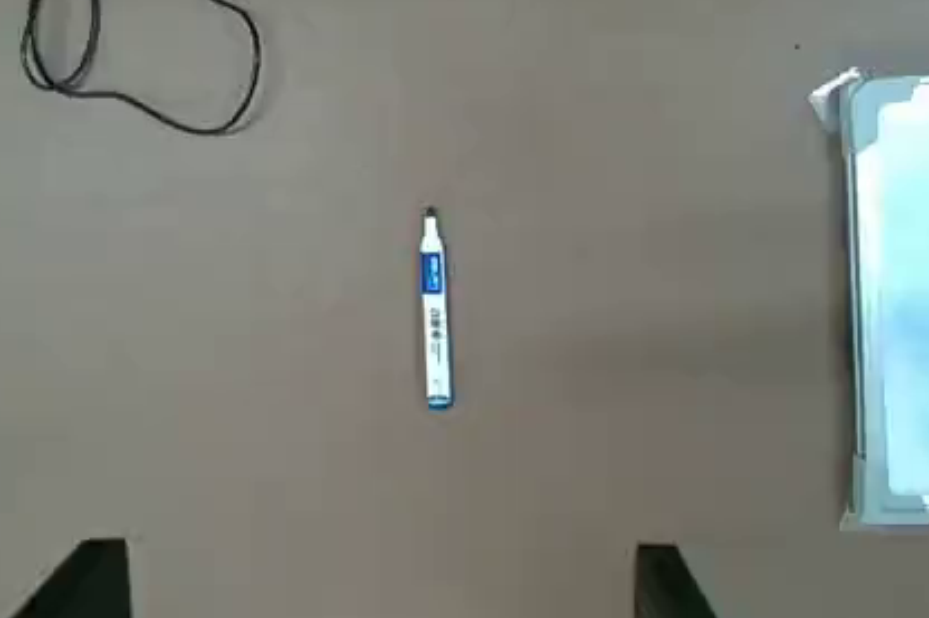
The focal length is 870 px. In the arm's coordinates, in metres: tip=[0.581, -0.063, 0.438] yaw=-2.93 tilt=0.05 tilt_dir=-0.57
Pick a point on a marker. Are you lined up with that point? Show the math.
Marker: pixel (436, 315)
Where the gripper would land: (455, 291)
Error right in the image ~ -0.013 m
Error up in the image ~ -0.016 m
Image right, in the arm's axes = (cos(yaw), sin(yaw)) = (cos(-2.93), sin(-2.93)) = (-0.978, -0.210)
Image up, in the arm's axes = (-sin(yaw), cos(yaw)) = (0.210, -0.978)
Move = error right * image right + error up * image up = -0.013 * (-0.978, -0.210) + (-0.016) * (0.210, -0.978) = (0.009, 0.018) m
Target = tip + move = (0.581, -0.063) + (0.009, 0.018) = (0.590, -0.045) m
Distance to move = sqrt(0.009**2 + 0.018**2) = 0.02012 m
Lined up (within 0.02 m)? 0.02012 >= 0.02, so no
